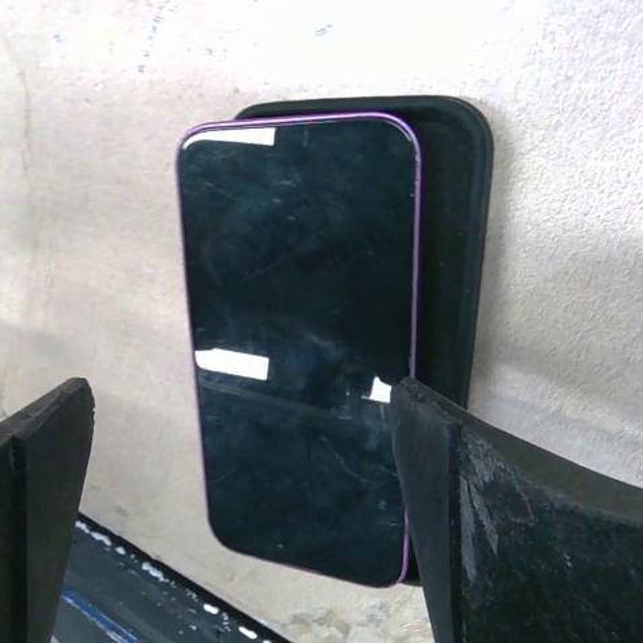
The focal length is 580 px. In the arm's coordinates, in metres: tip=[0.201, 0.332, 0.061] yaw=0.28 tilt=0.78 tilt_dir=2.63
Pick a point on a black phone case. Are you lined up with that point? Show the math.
Black phone case: at (448, 123)
Going straight down, the gripper lands at: (291, 357)
Offset right in the image ≈ 0.033 m
Offset up in the image ≈ 0.064 m
Image right, in the arm's axes = (cos(yaw), sin(yaw)) = (cos(0.28), sin(0.28)) = (0.961, 0.276)
Image up, in the arm's axes = (-sin(yaw), cos(yaw)) = (-0.276, 0.961)
Move = offset right * image right + offset up * image up = 0.033 * (0.961, 0.276) + 0.064 * (-0.276, 0.961) = (0.014, 0.071) m
New position = tip + move = (0.201, 0.332) + (0.014, 0.071) = (0.215, 0.403) m
Distance to move = sqrt(0.014^2 + 0.071^2) = 0.072 m
Lined up (within 0.02 m)? 0.072 >= 0.02, so no
